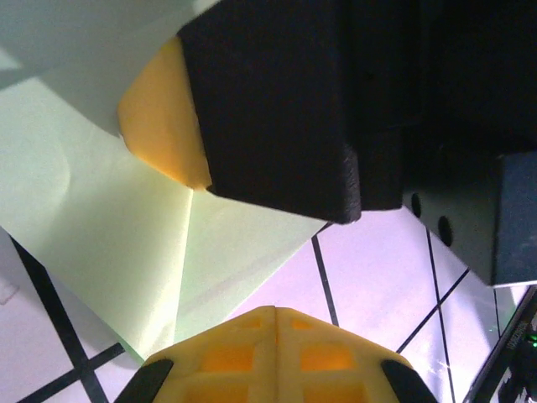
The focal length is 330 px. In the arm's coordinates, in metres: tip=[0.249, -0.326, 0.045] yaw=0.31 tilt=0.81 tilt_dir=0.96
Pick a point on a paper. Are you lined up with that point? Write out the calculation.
Paper: at (122, 232)
Where the gripper would land if it went straight down: (209, 296)
Gap right in the image ≈ -0.031 m
Gap up in the image ≈ 0.026 m
Image right, in the arm's axes = (cos(yaw), sin(yaw)) = (cos(0.31), sin(0.31)) = (0.952, 0.305)
Image up, in the arm's axes = (-sin(yaw), cos(yaw)) = (-0.305, 0.952)
Move = gap right * image right + gap up * image up = -0.031 * (0.952, 0.305) + 0.026 * (-0.305, 0.952) = (-0.037, 0.015) m
Goal = tip + move = (0.249, -0.326) + (-0.037, 0.015) = (0.212, -0.311) m
Distance to move = sqrt((-0.037)^2 + 0.015^2) = 0.040 m
Lined up (within 0.02 m)? 0.040 >= 0.02, so no
